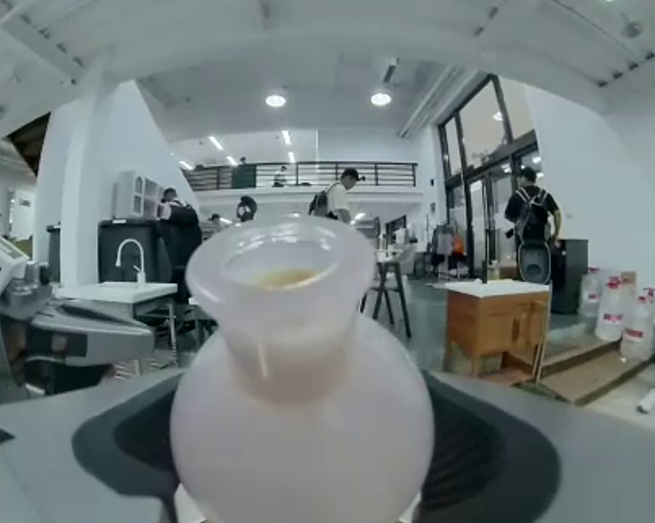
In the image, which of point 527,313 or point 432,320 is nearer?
point 527,313

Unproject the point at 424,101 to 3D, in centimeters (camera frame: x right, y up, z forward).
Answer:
(245.8, 392.9, 526.8)

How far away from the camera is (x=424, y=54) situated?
155.8 centimetres

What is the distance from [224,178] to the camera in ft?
23.19

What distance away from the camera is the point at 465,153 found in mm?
5124

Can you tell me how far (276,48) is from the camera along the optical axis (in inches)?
59.25

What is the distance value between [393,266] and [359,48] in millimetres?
1736

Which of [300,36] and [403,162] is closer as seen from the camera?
[300,36]

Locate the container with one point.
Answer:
[300, 404]

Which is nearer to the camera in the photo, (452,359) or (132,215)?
(452,359)

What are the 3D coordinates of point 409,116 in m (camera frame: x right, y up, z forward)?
(2.392, 4.102, 6.242)

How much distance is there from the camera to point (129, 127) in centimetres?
265.5

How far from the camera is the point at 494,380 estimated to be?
4.575 ft

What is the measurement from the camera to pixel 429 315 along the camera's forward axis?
8.573 ft

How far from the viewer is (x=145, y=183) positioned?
117.13 inches

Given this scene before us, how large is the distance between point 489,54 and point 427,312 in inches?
102.48

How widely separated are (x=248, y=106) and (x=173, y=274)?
6367 mm

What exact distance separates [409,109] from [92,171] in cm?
725.8
